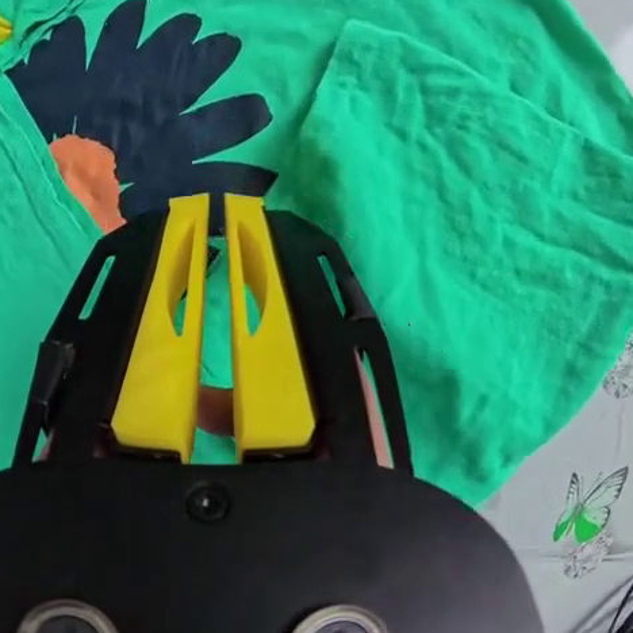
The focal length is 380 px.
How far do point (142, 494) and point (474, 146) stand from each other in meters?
0.21

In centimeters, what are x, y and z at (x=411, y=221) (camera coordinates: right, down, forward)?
(5.1, -4.6, 19.6)

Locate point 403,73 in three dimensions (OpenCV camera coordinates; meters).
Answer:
(0.058, -0.129, 0.188)

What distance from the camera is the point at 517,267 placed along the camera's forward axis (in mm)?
193

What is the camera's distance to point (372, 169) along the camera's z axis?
0.640 ft

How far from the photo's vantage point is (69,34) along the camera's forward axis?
0.663 feet

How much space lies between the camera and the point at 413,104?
0.19 m

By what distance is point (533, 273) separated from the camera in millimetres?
192

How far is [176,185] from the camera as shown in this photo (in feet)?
0.67

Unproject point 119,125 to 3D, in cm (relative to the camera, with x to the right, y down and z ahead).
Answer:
(-12.7, -12.4, 20.5)

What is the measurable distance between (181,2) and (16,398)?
0.32m

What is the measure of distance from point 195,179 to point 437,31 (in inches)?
6.76

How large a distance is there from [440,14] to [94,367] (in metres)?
0.25

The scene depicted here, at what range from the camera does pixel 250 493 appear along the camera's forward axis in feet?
0.18

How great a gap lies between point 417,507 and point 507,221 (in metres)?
0.17

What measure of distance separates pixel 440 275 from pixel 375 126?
3.36 inches

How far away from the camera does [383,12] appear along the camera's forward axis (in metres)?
0.18

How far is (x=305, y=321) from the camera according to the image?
8.5cm
